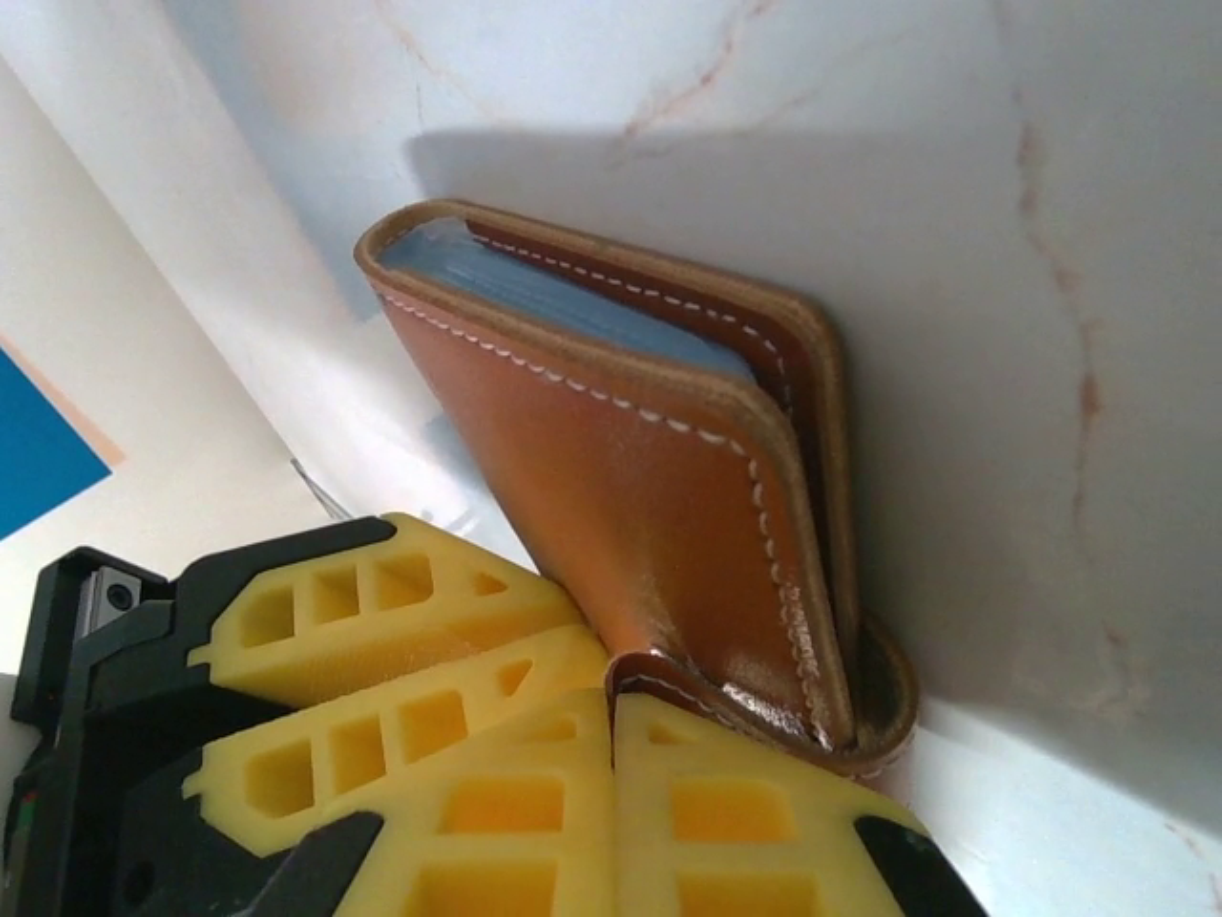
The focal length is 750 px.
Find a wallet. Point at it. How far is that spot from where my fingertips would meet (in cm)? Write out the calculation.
Where the fingertips would meet: pixel (618, 727), depth ≈ 9.4 cm
Wallet: pixel (676, 491), depth ≈ 7.1 cm
Ahead = object depth - fingertip depth = 7.1 - 9.4 = -2.3 cm
Right of the fingertips ≈ 0.5 cm
Down from the fingertips ≈ -3.0 cm
Total distance = √(ahead² + right² + down²) = √((-2.3)² + 0.5² + (-3.0)²) = 3.8 cm
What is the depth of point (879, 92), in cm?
4.8
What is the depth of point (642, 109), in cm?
6.6
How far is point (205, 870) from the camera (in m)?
0.104
